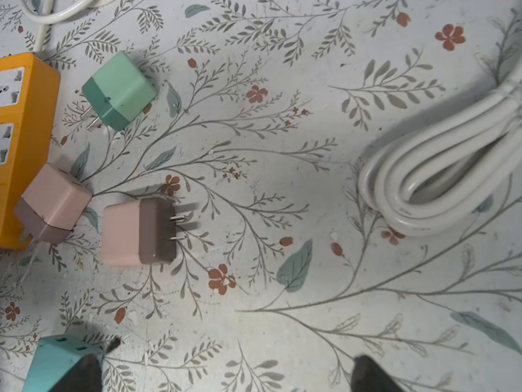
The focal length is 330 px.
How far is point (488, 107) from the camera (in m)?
0.175
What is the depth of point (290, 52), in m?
0.248
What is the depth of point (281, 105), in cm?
24.1
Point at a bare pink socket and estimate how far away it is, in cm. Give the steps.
Position in the image: (55, 195)
Edge pixels: (32, 180), (80, 215)
Apparent span = sqrt((80 - 32)**2 + (215 - 180)**2) = 59 px
Actual span ~ 4.5 cm
Distance = focal length * actual span / apparent span = 330 * 4.5 / 59 = 25.2 cm
